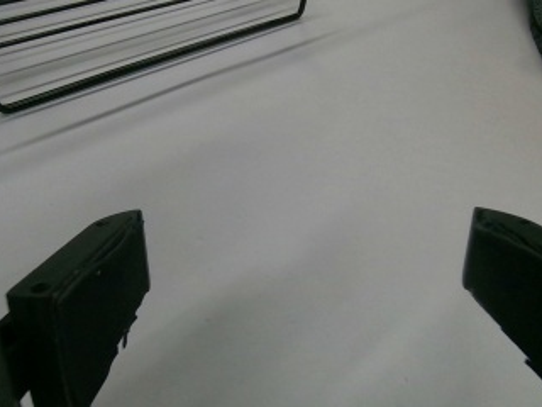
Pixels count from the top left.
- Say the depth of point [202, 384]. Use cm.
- 12.0 centimeters
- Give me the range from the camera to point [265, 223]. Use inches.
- 6.3 inches
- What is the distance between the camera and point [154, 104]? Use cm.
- 19.6 centimeters
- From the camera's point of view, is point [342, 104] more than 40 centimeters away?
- No
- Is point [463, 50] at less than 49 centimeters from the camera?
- Yes
